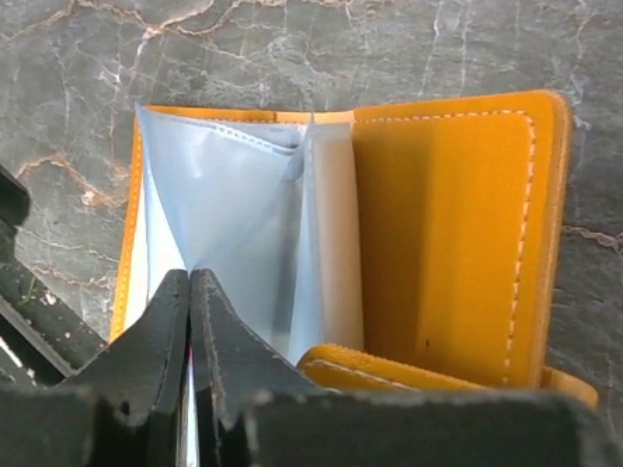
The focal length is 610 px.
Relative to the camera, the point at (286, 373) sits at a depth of 8.7 cm.
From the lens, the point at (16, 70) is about 24.5 cm away.
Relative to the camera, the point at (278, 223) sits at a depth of 15.0 cm.
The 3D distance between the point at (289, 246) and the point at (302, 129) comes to 3.0 cm.
